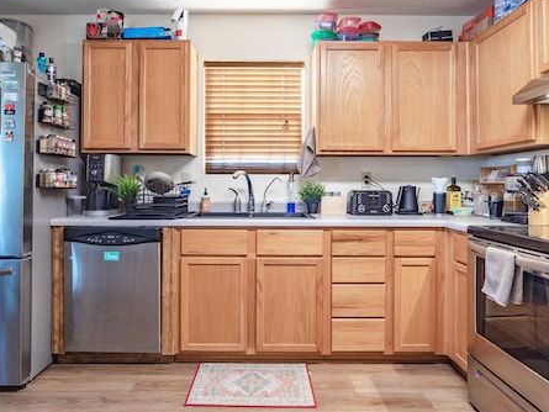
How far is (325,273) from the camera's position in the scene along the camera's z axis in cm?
255

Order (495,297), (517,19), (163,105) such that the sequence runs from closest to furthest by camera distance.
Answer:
(495,297), (517,19), (163,105)

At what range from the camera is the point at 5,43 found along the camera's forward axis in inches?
94.5

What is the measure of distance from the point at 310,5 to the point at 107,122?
1.72 metres

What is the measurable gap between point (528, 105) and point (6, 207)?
116 inches

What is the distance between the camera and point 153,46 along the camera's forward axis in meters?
2.82

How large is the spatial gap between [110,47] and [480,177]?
2.88m

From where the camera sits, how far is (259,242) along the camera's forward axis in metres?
2.55

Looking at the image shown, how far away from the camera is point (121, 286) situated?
255 centimetres

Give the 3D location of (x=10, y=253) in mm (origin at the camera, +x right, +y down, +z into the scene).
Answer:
(-1459, 260, 2270)

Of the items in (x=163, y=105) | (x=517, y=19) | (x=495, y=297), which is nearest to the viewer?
(x=495, y=297)

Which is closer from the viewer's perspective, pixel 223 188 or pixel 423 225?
pixel 423 225

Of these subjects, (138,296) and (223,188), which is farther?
(223,188)

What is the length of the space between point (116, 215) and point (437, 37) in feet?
8.68

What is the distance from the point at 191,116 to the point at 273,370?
1835 mm

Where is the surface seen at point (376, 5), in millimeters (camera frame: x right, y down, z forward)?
(779, -1522, 2972)

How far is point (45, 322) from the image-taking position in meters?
2.52

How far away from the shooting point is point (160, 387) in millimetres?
2314

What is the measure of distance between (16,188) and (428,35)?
2872mm

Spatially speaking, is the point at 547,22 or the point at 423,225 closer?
the point at 547,22

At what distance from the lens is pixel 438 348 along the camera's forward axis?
2.54 m

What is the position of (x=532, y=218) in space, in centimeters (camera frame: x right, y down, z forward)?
(138, 7, 212)

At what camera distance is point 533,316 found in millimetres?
1595
